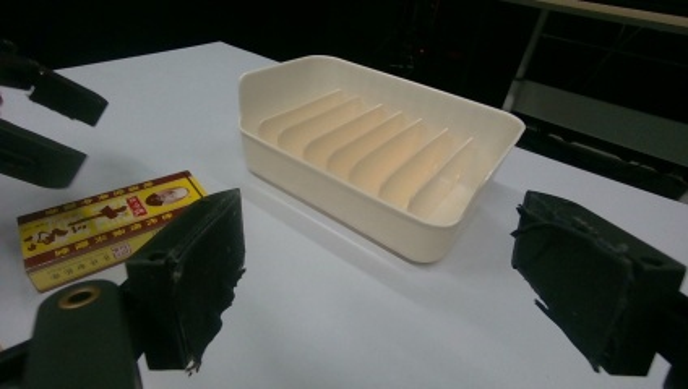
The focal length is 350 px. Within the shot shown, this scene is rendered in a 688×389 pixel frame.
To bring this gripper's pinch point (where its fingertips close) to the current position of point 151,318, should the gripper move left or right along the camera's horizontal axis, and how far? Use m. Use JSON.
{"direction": "left", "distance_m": 0.044}

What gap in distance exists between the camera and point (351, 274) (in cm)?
26.7

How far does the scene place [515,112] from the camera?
1.830 meters

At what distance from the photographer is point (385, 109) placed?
377 millimetres

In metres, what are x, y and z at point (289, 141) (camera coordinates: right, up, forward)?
(-0.048, 0.047, 0.315)

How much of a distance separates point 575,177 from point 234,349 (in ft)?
1.373

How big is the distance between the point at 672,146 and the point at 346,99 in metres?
1.697

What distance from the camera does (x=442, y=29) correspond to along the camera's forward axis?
2.047 meters

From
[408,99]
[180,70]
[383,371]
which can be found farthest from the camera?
[180,70]

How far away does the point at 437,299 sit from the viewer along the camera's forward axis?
257 mm

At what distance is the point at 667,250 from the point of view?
327 mm

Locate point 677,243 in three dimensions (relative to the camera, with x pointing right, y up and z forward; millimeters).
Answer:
(322, -48, 338)

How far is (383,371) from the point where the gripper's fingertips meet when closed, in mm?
141

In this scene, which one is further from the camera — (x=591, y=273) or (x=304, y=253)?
(x=304, y=253)

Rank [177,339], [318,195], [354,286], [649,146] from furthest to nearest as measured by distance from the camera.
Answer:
[649,146]
[318,195]
[354,286]
[177,339]

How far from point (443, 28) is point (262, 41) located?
1.094m

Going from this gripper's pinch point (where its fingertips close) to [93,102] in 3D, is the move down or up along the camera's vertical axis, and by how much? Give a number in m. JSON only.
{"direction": "up", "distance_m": 0.074}

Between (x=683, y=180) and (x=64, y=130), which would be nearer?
(x=64, y=130)

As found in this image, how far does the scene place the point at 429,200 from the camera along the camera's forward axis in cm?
30.4

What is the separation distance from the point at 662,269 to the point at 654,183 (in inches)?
87.34

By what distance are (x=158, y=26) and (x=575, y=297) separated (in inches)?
54.25

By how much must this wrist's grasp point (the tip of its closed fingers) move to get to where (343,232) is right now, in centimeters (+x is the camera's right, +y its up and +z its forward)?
(-0.9, -2.7, 19.1)

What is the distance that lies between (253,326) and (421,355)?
4.23 inches

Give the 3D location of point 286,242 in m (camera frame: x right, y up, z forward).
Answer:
(-0.046, -0.039, 0.287)

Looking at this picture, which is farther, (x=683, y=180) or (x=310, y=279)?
(x=683, y=180)

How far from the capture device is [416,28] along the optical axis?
6.697 ft

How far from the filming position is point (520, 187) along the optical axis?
390 mm
